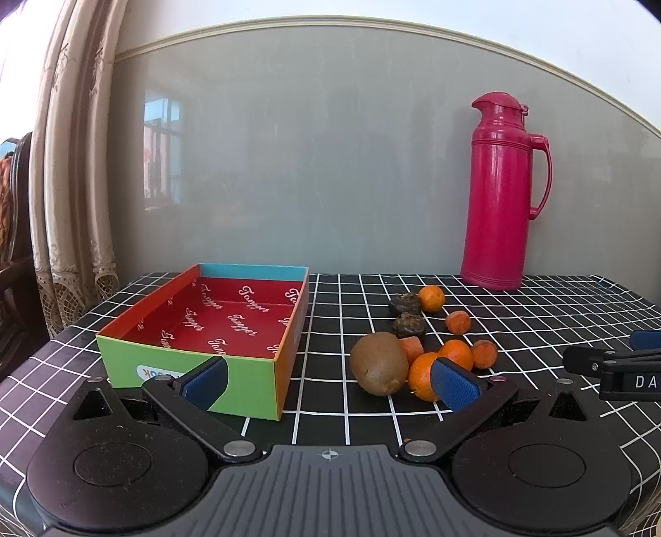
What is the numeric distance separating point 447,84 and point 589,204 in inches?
19.19

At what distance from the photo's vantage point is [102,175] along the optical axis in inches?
19.18

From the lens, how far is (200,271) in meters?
0.422

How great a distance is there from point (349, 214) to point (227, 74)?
394 millimetres

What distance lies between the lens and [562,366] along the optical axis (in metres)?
0.274

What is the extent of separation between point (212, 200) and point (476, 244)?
525 mm

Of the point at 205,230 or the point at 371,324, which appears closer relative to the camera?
the point at 371,324

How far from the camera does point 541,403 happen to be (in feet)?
0.229

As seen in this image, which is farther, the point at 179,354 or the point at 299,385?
the point at 299,385

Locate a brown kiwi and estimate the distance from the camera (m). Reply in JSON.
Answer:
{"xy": [379, 363], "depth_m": 0.241}

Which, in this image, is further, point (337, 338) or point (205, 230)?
point (205, 230)

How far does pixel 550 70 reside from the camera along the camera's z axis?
473 millimetres

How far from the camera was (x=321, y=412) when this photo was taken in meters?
0.233

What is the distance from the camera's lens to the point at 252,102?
1.705 ft

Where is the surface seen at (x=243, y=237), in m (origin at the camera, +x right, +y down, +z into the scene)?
(-0.176, -0.096, 0.601)

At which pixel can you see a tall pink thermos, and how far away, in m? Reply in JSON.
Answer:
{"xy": [502, 194], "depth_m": 0.476}

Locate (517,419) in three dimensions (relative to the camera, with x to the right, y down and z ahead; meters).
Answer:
(0.058, 0.042, 0.076)

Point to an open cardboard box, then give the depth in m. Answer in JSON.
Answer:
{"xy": [215, 319], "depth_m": 0.377}

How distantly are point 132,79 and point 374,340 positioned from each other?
0.752 metres

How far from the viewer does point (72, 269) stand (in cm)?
47.0
